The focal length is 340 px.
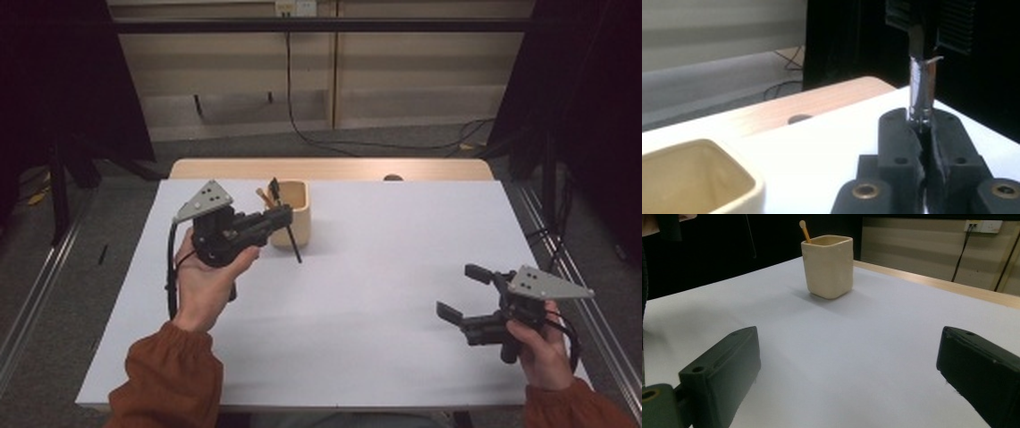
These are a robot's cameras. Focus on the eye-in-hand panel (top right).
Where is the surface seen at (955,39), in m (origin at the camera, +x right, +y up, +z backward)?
(0.031, 0.017, -0.082)

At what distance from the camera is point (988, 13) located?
1.110 metres

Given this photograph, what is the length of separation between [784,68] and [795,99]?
1.613 metres

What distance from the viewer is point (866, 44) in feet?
5.077

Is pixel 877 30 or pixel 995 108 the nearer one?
pixel 995 108

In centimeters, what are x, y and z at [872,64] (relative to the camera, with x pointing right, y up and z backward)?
(19.6, 19.7, -158.1)

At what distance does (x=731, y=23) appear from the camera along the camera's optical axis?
1621mm

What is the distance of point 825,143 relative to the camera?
47.4 cm

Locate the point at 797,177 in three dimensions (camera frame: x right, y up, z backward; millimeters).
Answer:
(-38, -83, -407)

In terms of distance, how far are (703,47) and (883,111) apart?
4.007ft

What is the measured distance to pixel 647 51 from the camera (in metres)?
1.430

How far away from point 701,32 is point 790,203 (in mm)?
1346

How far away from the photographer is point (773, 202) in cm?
36.8

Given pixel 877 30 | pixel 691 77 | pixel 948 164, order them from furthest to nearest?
pixel 691 77 → pixel 877 30 → pixel 948 164

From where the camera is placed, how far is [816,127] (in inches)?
19.88

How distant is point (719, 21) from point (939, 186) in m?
1.623

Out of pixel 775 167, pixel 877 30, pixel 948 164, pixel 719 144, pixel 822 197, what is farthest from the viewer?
pixel 877 30

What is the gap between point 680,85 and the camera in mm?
1807

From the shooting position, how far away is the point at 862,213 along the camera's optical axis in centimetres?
6.2

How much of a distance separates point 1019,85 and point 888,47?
0.592 metres

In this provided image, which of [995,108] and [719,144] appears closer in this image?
[719,144]

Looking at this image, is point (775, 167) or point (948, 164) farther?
point (775, 167)

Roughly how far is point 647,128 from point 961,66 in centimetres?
132.0
